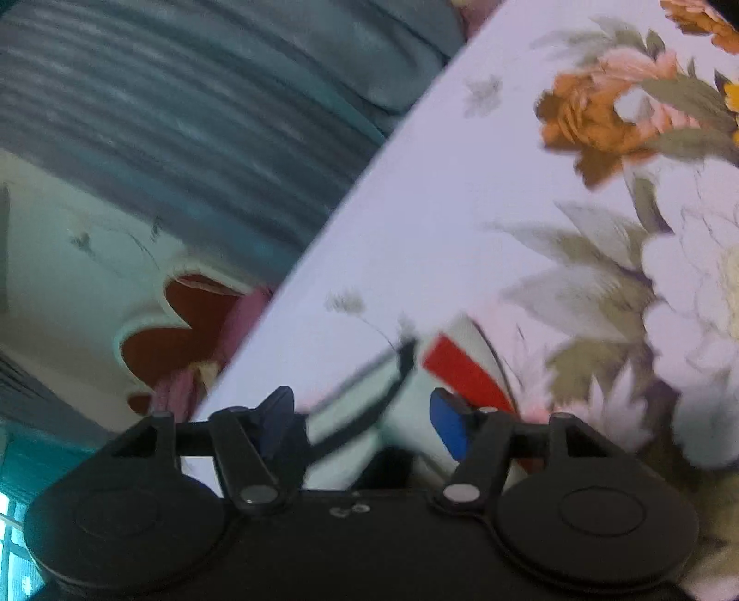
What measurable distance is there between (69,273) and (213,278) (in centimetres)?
87.4

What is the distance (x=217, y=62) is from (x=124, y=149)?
50.1cm

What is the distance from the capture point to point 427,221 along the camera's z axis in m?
0.241

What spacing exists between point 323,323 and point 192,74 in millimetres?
1196

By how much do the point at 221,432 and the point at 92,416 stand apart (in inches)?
98.60

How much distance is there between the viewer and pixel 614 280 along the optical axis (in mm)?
120

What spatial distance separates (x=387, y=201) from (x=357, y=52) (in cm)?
103.4

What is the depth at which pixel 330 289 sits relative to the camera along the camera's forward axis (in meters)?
0.325

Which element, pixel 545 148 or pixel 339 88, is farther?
pixel 339 88

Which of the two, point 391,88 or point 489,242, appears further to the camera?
point 391,88

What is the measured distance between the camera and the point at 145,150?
1.037 metres

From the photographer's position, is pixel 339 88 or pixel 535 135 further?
pixel 339 88

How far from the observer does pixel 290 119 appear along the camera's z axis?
110.1cm

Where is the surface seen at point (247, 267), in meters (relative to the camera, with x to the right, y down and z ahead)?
(-0.518, -0.205, 1.478)

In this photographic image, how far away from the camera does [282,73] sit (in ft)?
3.151

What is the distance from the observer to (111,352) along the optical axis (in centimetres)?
166.9

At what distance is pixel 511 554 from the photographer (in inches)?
1.61

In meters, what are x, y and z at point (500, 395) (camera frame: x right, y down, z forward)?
(0.061, 0.037, 0.141)

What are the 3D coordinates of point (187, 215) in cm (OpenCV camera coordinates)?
(-73.3, -40.8, 125.9)

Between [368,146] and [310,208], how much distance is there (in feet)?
1.138

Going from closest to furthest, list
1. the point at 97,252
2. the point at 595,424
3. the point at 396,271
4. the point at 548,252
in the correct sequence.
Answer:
1. the point at 595,424
2. the point at 548,252
3. the point at 396,271
4. the point at 97,252

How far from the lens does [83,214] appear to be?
1156 mm

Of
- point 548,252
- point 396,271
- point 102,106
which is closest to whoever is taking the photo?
point 548,252
